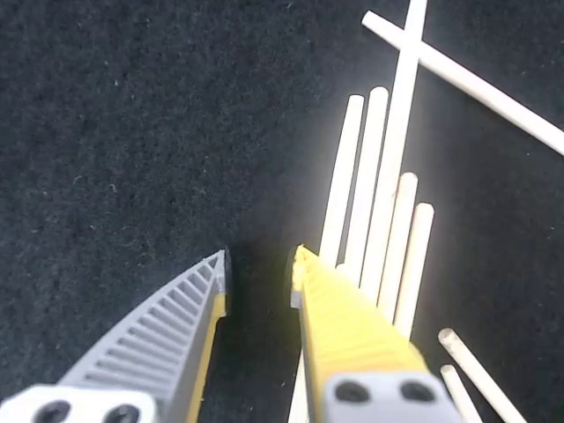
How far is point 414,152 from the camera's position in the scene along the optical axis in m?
0.129

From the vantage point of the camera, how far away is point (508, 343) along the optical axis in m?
0.133

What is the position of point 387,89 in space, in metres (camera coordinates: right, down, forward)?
(0.036, -0.037, 0.127)

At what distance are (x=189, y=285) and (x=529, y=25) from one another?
135mm

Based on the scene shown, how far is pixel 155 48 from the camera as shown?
12.1cm

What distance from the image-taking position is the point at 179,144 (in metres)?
0.122

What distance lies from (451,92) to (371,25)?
3.3cm

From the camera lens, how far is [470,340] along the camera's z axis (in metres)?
0.132

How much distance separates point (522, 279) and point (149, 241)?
0.397 feet

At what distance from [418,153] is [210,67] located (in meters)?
0.071

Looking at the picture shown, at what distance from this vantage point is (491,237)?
132mm

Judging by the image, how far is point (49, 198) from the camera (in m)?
0.119

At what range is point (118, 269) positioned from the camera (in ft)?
0.396

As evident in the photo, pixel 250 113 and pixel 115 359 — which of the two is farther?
pixel 250 113

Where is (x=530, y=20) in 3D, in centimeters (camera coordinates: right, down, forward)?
(8.5, -6.1, 13.1)

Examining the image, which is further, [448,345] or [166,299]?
[448,345]

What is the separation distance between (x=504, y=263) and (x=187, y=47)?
0.122 m

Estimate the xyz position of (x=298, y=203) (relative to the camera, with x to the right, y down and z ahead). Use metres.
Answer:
(0.008, -0.001, 0.126)

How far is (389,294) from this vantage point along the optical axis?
12.8 cm

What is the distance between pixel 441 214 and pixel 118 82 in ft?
0.355
